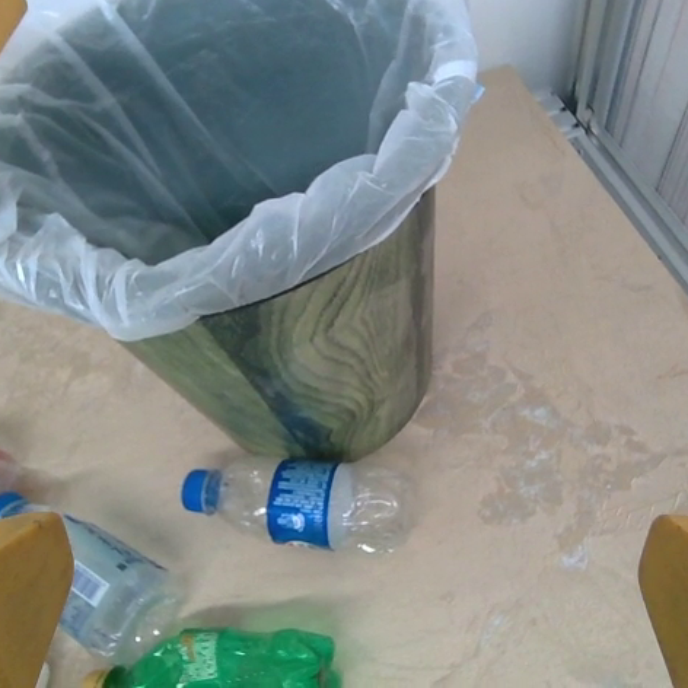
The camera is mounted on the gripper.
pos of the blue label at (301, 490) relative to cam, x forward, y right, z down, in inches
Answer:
[14.4, -1.2, 3.9]
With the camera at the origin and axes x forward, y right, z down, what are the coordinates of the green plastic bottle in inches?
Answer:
[13.7, -3.6, 7.8]
